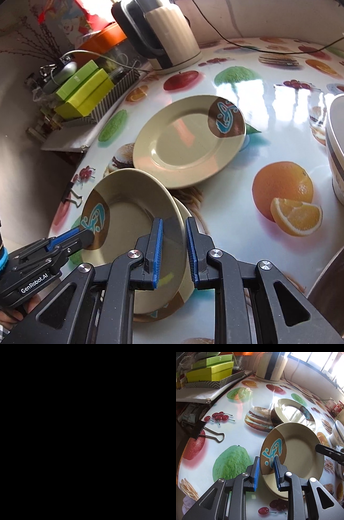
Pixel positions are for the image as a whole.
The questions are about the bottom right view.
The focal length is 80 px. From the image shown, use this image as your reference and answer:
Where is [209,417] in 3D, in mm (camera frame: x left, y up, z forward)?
(133, 48, 171)

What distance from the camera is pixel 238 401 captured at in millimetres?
218

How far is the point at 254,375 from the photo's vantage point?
0.39 metres

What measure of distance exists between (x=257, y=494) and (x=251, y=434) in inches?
4.77

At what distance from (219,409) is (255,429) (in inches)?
4.78

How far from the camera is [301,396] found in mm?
347

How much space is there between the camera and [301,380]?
0.46 metres

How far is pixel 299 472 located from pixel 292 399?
290 mm

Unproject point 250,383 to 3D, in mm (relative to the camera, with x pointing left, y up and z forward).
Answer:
(49, 240, 301)

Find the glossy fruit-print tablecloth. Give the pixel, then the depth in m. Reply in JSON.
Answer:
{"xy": [240, 436], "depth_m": 0.163}

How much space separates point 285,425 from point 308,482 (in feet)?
0.33

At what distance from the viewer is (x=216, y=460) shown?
12.7 centimetres

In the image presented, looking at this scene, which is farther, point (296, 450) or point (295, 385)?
point (295, 385)

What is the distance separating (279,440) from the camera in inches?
5.24

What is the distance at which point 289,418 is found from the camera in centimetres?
20.9

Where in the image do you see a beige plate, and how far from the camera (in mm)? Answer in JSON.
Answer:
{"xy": [297, 454], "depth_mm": 141}

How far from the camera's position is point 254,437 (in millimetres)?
167

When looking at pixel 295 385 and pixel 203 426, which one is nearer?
pixel 203 426

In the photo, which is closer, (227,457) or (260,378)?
(227,457)
